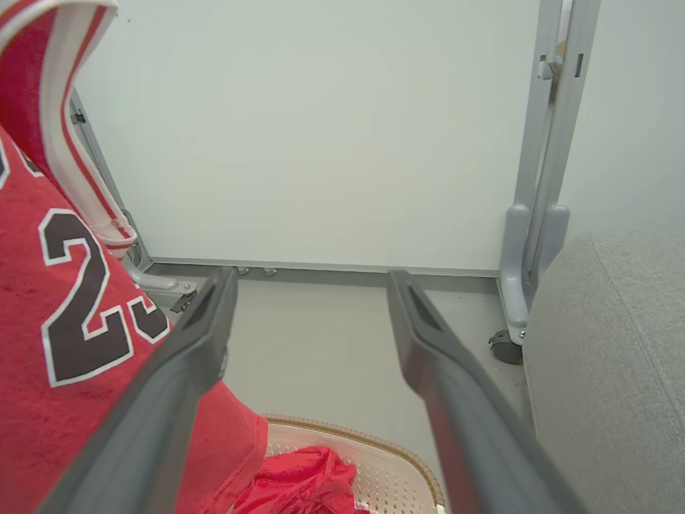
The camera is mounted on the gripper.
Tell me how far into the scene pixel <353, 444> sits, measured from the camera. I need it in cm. 48.2 cm
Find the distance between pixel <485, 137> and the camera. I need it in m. 0.714 m
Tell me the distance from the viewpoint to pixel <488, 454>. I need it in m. 0.064 m
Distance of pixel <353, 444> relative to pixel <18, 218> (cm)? 45.7 cm
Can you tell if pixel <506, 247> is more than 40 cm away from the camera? yep
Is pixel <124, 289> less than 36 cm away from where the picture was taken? yep
